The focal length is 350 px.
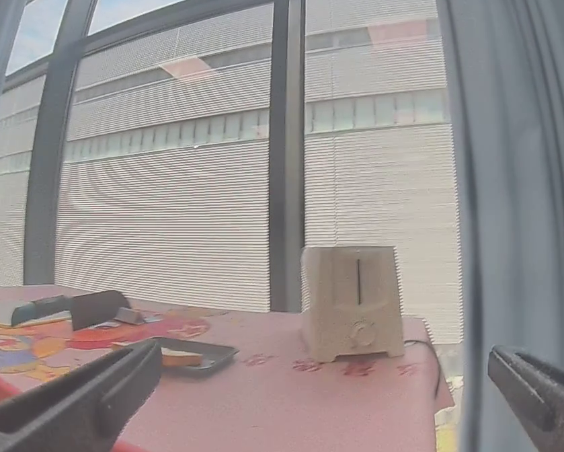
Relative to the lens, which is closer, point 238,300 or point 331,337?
point 331,337

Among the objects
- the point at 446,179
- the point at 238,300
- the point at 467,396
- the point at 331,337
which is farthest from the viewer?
the point at 238,300

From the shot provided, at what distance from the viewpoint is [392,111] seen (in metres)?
1.118

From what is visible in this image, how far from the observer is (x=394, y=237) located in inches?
43.59

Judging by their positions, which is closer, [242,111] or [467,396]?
[467,396]

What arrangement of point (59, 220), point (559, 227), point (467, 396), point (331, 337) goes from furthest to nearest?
point (59, 220) → point (467, 396) → point (559, 227) → point (331, 337)

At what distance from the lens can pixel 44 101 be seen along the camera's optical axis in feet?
5.540

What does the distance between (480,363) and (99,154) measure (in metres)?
1.820

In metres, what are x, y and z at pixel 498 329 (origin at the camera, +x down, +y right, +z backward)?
(0.268, 0.513, -0.740)

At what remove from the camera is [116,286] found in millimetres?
1581

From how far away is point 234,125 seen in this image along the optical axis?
52.96 inches

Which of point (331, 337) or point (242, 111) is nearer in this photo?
point (331, 337)

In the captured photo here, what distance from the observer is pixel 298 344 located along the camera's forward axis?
0.565 metres

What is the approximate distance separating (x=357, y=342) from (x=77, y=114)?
1.966 metres

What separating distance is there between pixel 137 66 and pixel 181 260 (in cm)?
99.3

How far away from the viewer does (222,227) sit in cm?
135.3

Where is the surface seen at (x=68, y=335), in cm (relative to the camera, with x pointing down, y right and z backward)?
(19.5, -36.7, -55.4)

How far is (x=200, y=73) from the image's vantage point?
1.427 m

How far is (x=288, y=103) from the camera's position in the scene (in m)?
1.166

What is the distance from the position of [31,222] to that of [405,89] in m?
1.918

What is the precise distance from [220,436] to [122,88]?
1.775 m

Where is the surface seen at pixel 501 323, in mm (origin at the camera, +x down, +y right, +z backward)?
(250, 518, -737)

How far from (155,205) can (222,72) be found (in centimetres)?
64.0
